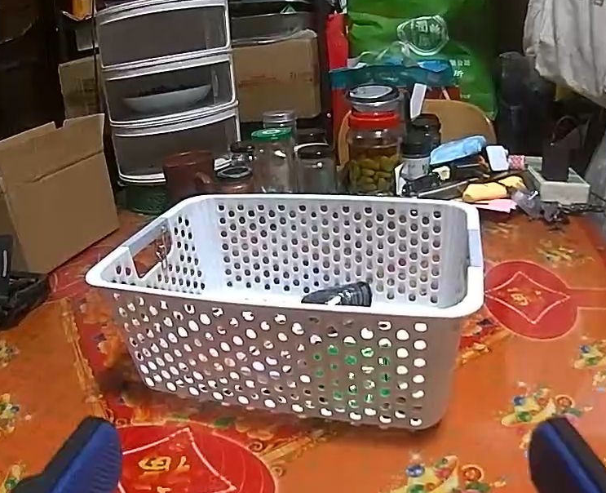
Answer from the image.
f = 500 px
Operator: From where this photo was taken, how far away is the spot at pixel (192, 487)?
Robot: Roughly 33.6 centimeters.
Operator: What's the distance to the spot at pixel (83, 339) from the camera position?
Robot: Roughly 52.7 centimeters.
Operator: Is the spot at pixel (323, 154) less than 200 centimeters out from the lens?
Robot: Yep.
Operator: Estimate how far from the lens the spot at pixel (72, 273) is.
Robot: Roughly 68.1 centimeters.
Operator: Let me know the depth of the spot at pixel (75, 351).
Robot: Roughly 50.5 centimeters.
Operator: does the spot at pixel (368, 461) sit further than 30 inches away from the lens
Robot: Nope.
